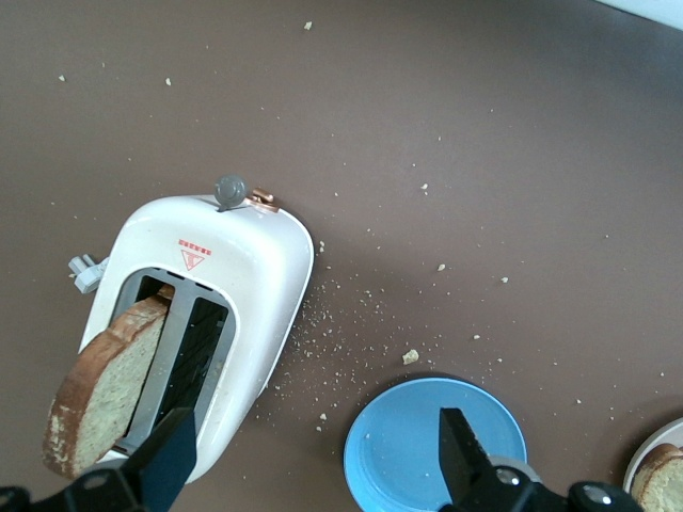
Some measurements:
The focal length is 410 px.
Operator: In the left-right direction, how far is the slice seen at <96, 400> from the fingers?
[A] left 5 in
[B] right 5 in
Robot: A
Operator: can u tell if the blue plate seen at <392, 472> is left or right of gripper
[A] right
[B] left
Robot: A
Operator: How much further along its pointing direction must the tool tip go to reach the level of the slice seen at <96, 400>?
[A] 3 in
[B] 2 in
Robot: A
Operator: How much farther forward along the tool axis is the blue plate seen at <392, 472> than the fingertips?
[A] 6 in
[B] 21 in
[C] 12 in
[D] 38 in
Robot: C
